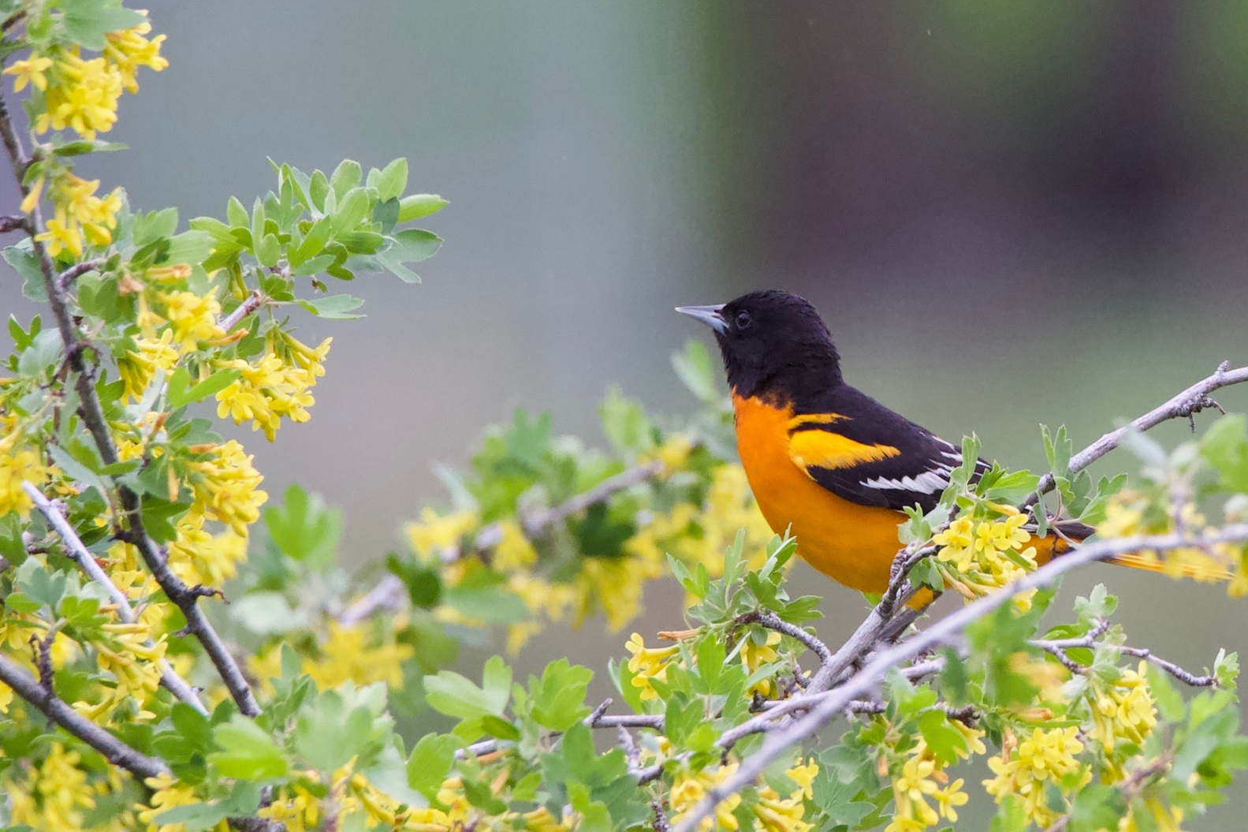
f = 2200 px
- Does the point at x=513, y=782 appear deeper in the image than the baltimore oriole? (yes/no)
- no
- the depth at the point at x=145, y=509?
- approximately 42.2 cm
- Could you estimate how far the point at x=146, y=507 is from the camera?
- approximately 42.2 cm
